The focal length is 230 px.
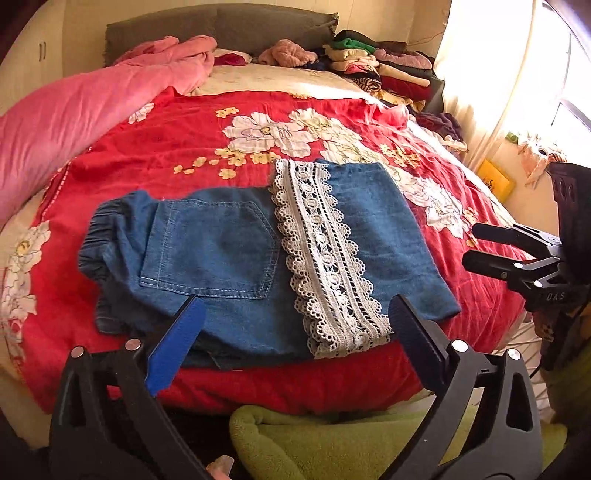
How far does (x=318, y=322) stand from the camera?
0.150 m

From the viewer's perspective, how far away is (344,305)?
170 mm

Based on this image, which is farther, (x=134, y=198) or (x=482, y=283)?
(x=482, y=283)

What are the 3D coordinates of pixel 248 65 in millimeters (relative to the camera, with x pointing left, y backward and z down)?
(331, -1274, -1222)

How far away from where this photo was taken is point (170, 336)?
7.2 cm

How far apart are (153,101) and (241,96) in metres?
0.244

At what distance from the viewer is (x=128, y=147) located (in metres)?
0.282

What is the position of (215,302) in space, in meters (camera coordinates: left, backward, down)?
(0.058, -0.155, 0.049)

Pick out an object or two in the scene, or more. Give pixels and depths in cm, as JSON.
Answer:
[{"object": "folded pants", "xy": [236, 258], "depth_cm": 18.8}, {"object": "red bedspread", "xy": [147, 155], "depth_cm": 27.7}]

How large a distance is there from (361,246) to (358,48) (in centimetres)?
190.1

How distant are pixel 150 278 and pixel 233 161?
210mm

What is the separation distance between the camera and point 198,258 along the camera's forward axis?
0.173 meters

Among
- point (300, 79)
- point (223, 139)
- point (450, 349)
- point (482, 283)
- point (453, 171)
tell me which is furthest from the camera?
point (300, 79)

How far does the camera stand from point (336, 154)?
35.5 cm

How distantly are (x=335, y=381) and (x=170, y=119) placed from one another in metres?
0.525

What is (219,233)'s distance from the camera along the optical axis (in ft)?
0.645

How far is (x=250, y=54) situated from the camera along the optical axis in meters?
1.419

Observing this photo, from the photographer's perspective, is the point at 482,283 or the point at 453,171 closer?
the point at 482,283
